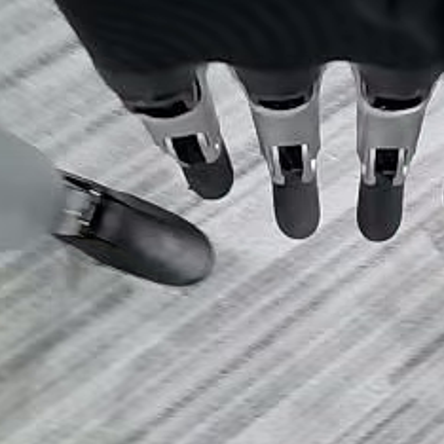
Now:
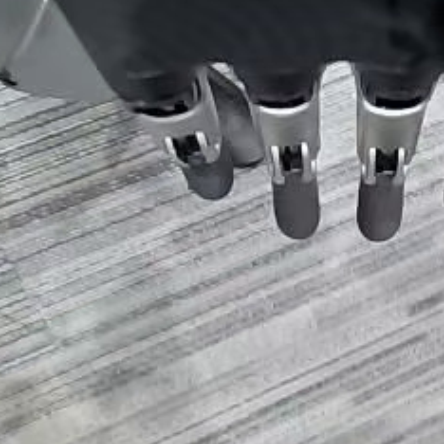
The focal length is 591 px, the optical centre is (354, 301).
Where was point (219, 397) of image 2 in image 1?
out of view
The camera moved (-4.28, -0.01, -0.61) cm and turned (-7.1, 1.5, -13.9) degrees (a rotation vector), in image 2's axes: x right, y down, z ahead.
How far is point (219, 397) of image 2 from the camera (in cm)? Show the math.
In image 1: out of view, so can't triangulate
Estimated depth: about 54.0 cm
